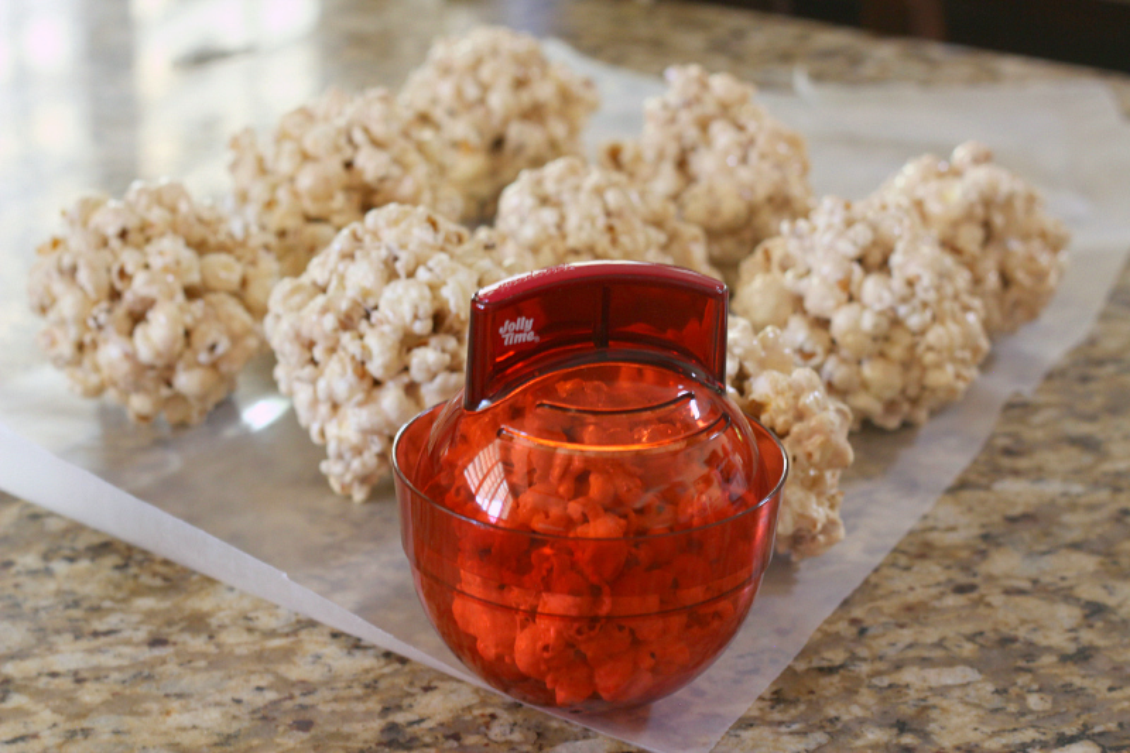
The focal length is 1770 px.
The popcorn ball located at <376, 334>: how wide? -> Approximately 8.3 cm.
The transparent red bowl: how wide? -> Approximately 7.7 cm.
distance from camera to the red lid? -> Approximately 42.4 cm.
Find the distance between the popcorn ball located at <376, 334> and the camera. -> Approximately 51.3 cm.
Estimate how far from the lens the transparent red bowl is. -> Approximately 39.6 cm.
